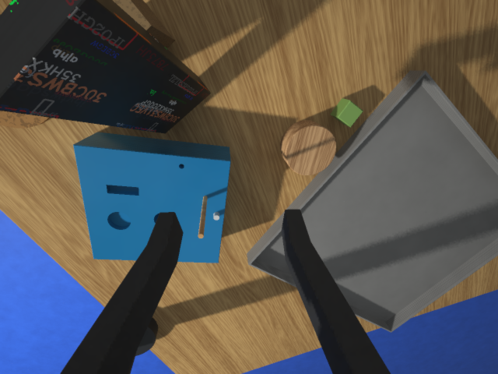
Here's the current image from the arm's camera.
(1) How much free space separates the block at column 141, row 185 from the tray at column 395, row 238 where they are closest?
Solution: Approx. 0.047 meters.
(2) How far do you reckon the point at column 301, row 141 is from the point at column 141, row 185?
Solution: Approx. 0.159 meters.
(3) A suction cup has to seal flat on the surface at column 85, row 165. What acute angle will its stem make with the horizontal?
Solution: Approx. 90 degrees.
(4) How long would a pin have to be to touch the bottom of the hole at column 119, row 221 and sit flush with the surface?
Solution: Approx. 0.006 meters.
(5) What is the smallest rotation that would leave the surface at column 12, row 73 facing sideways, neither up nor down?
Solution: Approx. 69 degrees.
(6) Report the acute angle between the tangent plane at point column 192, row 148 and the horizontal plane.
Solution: Approx. 90 degrees.
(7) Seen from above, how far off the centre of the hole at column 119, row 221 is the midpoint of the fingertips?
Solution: Approx. 0.120 meters.
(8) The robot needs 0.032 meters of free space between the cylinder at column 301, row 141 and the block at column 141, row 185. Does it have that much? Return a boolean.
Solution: True
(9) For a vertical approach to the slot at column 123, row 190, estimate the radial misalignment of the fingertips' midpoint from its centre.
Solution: Approx. 0.099 meters.
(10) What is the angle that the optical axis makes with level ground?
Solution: Approx. 63 degrees.
